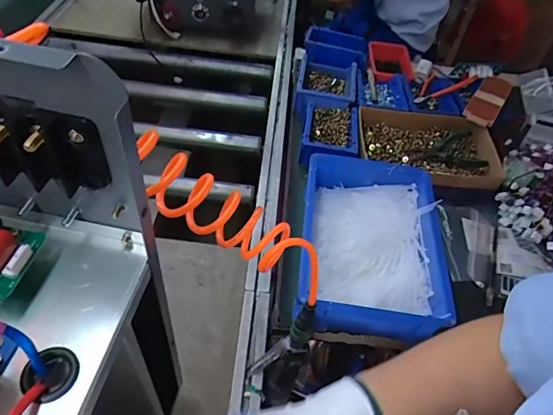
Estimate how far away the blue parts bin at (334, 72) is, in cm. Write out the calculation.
Endpoints: (297, 78), (356, 78)
Physical size ≈ 12.6 cm
Apparent size = 356 - 297 = 59 px
Focal length ≈ 410 px
Depth = focal length · physical size / apparent size = 410 · 12.6 / 59 = 87.6 cm
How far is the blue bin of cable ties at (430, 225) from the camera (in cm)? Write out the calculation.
Endpoints: (375, 161), (375, 336)
Physical size ≈ 27.2 cm
Apparent size = 336 - 161 = 175 px
Depth = focal length · physical size / apparent size = 410 · 27.2 / 175 = 63.7 cm
